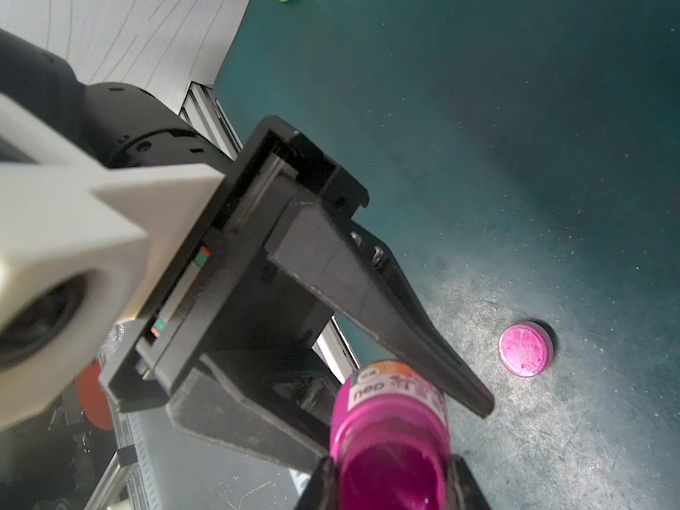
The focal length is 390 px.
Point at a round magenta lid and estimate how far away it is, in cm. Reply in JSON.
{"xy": [526, 348], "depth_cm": 25.7}
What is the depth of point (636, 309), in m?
0.227
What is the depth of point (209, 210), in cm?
12.1
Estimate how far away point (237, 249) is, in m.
0.118
